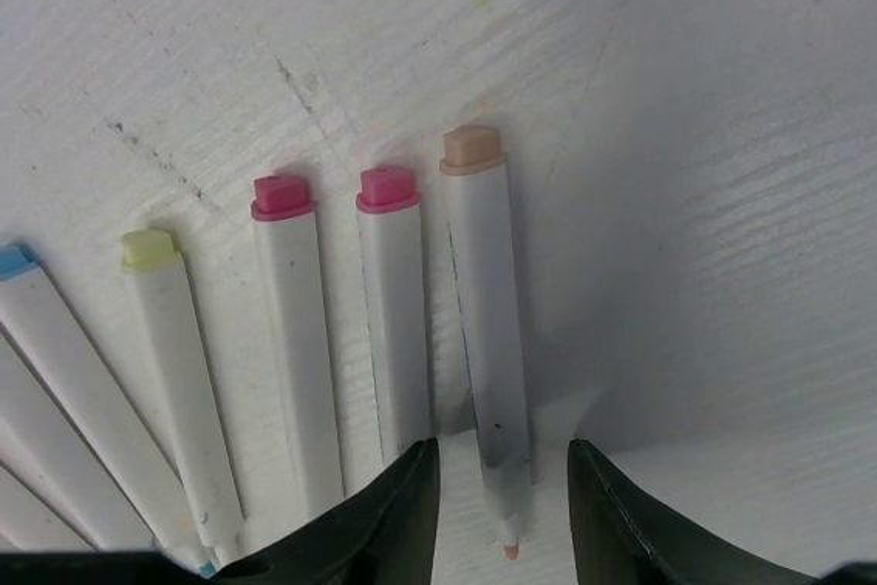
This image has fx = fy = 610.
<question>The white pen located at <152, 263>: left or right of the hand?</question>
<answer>That's left.</answer>
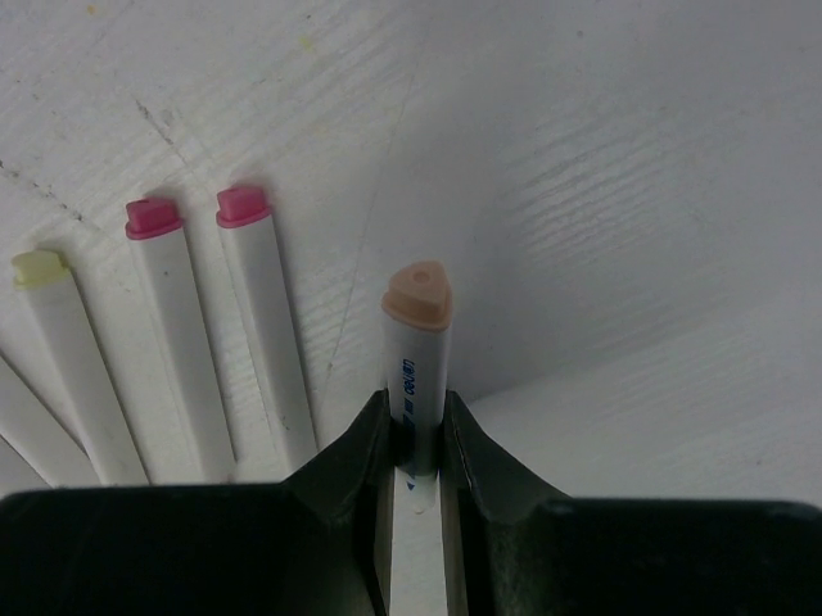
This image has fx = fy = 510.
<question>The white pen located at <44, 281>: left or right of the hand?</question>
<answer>That's left.</answer>
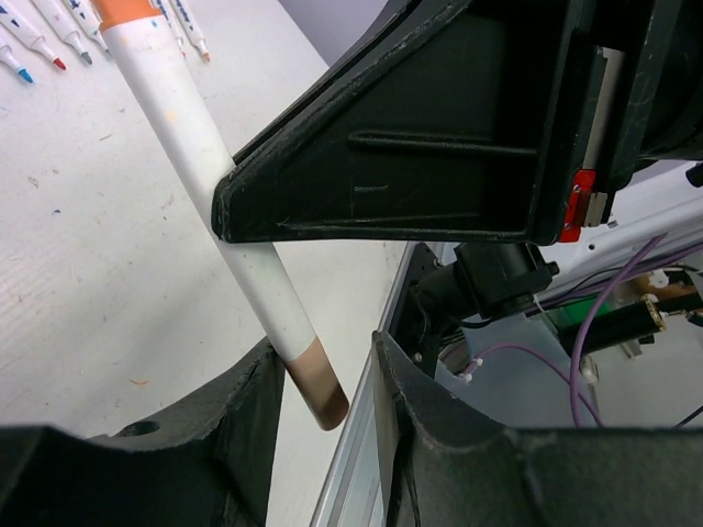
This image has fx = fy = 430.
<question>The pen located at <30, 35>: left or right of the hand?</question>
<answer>That's left.</answer>
